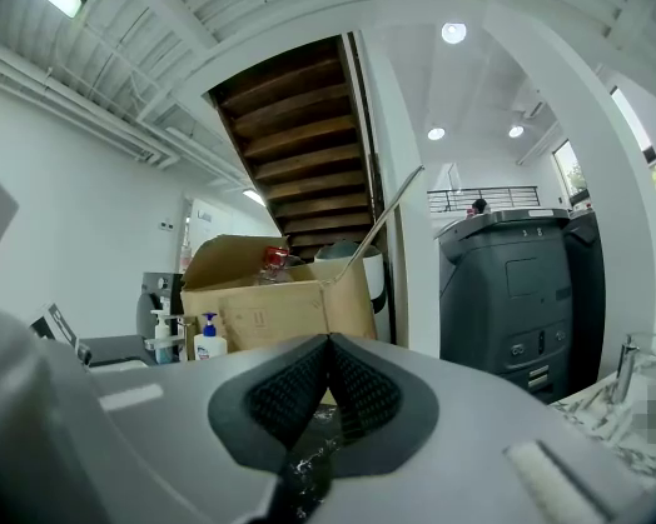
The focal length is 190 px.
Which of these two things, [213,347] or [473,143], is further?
[473,143]

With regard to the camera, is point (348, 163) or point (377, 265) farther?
point (348, 163)

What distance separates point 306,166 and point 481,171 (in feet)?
18.198

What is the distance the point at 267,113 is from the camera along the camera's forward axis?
134.6 centimetres

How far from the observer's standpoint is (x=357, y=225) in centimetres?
223.0

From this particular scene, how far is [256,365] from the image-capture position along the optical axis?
7.6 centimetres

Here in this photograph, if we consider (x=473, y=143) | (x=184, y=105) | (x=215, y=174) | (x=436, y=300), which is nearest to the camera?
(x=436, y=300)

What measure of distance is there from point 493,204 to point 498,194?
1.227 feet

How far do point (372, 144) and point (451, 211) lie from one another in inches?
169.83

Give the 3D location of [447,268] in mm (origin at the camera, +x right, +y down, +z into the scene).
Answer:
(491, 33, 703)

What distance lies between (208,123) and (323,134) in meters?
1.213

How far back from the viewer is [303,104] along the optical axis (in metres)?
1.243

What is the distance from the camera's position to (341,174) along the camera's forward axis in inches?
71.18

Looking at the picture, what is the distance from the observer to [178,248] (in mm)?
2283

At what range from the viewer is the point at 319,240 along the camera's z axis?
2534 mm

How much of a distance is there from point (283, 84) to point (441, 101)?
3.282m

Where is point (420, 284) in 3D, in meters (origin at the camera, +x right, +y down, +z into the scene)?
(0.271, 0.070, 0.527)

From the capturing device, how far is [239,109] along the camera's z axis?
134.8 cm

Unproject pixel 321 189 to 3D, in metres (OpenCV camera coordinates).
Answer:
(-0.074, -0.758, 1.887)

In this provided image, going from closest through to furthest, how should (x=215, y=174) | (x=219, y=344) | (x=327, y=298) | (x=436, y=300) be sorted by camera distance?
(x=327, y=298), (x=219, y=344), (x=436, y=300), (x=215, y=174)

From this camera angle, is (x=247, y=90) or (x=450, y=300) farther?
(x=247, y=90)

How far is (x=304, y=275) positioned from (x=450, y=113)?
4.406 meters

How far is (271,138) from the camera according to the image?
1571 millimetres
